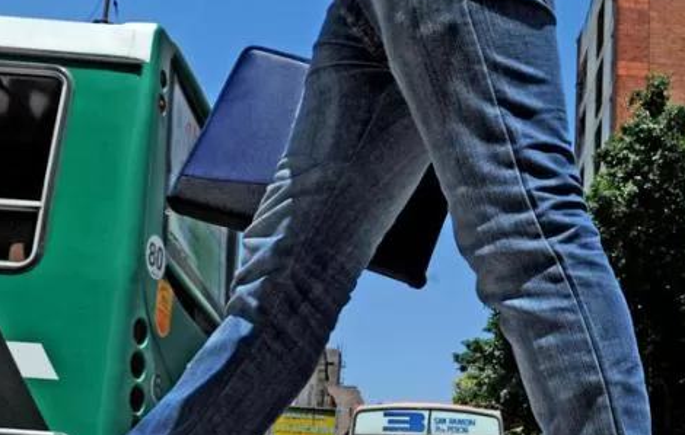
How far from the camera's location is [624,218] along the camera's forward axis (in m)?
24.6

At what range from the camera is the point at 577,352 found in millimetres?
2149

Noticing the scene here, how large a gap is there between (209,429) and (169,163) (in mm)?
5109

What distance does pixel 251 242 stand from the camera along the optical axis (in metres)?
2.76

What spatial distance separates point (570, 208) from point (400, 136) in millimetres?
573

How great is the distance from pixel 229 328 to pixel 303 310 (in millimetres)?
154

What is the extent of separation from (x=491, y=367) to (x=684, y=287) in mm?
6571

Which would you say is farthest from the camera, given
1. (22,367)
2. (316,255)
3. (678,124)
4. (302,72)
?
(678,124)

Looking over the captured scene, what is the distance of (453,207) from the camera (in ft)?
7.63

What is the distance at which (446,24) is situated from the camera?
2.29 metres

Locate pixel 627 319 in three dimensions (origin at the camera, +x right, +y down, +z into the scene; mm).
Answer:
(495, 176, 2189)

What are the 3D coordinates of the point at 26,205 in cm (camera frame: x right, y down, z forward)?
(-162, -5, 684)

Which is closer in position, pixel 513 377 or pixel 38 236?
pixel 38 236

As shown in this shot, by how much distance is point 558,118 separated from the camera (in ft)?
7.57

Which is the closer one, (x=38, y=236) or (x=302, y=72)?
(x=302, y=72)

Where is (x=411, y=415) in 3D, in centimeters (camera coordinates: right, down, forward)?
(104, 301, 1933)

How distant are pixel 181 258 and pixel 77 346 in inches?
54.0

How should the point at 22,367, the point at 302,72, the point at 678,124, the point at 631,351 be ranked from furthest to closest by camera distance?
the point at 678,124
the point at 22,367
the point at 302,72
the point at 631,351

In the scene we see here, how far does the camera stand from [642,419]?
2153 millimetres

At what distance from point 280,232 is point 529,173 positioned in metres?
0.66

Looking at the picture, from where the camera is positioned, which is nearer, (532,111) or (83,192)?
(532,111)

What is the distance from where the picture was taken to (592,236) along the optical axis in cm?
223

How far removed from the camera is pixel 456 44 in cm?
228
